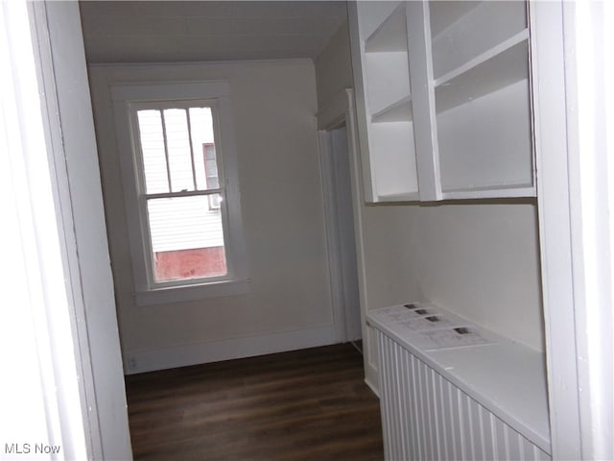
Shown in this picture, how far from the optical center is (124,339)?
3.76 m

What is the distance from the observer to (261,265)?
3.95m

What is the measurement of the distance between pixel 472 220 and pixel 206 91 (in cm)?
284

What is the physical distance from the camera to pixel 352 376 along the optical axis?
3355 mm

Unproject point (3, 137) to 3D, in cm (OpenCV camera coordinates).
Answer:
(-34, -10, 47)

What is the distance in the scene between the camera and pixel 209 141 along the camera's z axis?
3820mm

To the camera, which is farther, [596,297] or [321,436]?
[321,436]

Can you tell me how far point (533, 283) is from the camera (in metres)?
1.39

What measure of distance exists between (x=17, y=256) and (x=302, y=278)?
11.8 ft

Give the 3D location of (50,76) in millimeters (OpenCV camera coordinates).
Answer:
(-360, -216, 581)

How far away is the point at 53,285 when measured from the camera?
0.51 meters

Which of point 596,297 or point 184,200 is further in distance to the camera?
point 184,200

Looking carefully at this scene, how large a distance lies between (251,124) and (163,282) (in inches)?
66.0

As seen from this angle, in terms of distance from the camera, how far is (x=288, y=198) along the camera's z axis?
396cm

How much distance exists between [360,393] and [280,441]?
2.48 ft

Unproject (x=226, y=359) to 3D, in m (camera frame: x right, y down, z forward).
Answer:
(-0.76, 1.23, 3.94)

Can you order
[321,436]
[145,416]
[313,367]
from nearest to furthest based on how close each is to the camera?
[321,436]
[145,416]
[313,367]

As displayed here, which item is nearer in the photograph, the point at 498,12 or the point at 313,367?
the point at 498,12

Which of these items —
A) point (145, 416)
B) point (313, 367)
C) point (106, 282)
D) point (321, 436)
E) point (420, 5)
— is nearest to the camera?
point (106, 282)

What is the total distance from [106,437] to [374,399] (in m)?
2.57

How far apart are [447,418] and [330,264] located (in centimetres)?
268

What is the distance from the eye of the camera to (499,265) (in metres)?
1.56

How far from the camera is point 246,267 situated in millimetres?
3895
